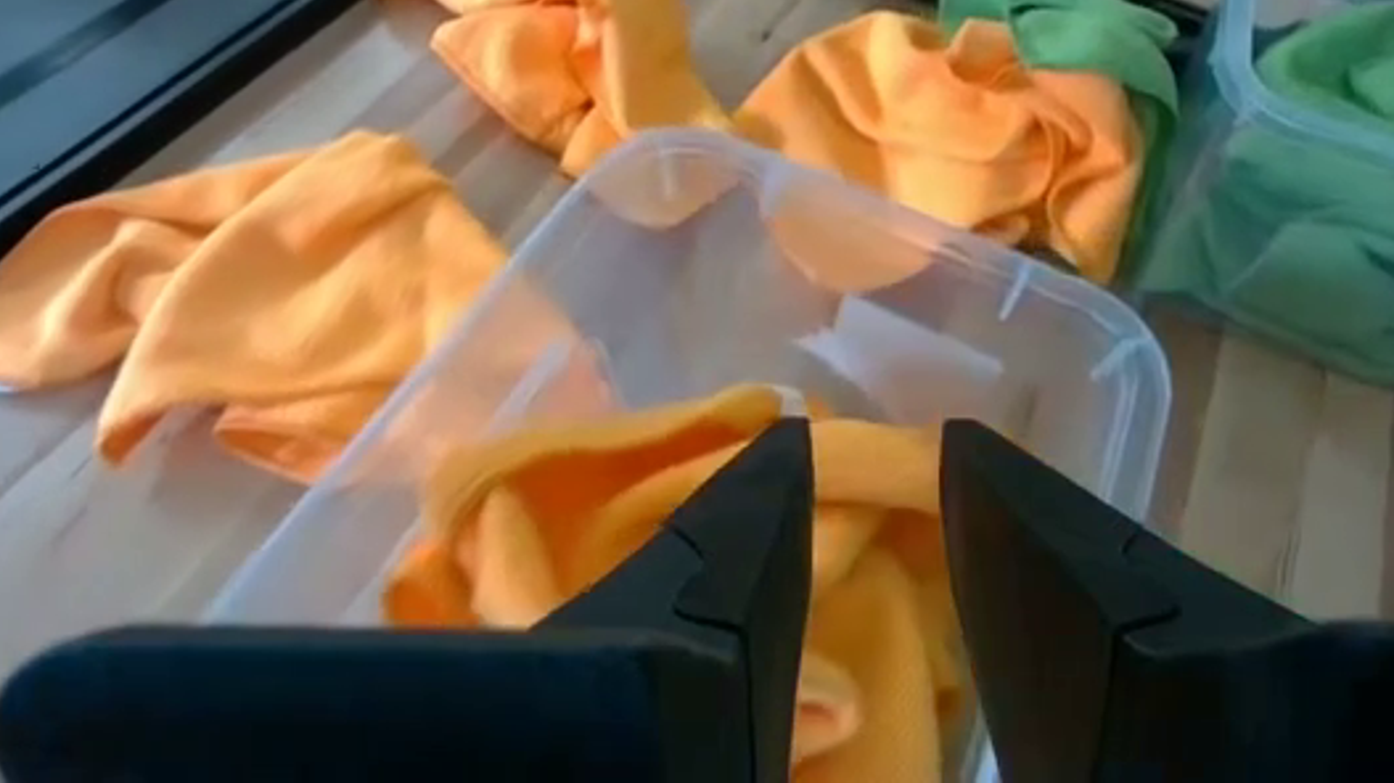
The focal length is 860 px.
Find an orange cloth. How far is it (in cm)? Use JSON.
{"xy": [263, 279], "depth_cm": 37.4}
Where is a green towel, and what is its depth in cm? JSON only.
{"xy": [1345, 249], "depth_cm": 37.9}
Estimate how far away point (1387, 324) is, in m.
0.41
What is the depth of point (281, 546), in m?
0.20
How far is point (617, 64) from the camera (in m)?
0.45
